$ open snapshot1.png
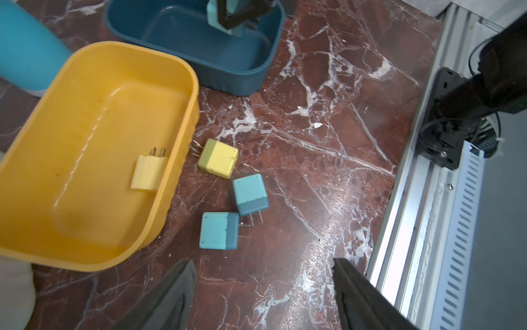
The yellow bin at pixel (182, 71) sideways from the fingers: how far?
left by 11.0 cm
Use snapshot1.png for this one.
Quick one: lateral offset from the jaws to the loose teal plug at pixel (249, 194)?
left by 1.7 cm
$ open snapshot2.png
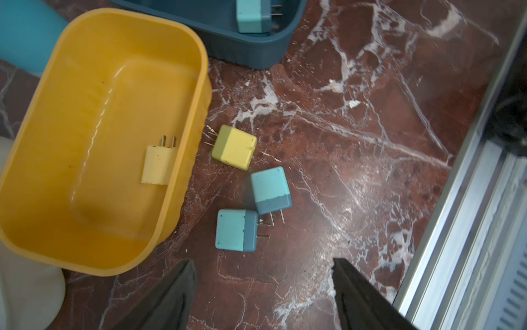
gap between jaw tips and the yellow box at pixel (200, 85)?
~16.9 cm
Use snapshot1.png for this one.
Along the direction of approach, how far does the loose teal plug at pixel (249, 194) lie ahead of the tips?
~13.9 cm
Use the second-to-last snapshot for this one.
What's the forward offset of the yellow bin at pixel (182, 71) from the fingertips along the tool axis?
~21.8 cm
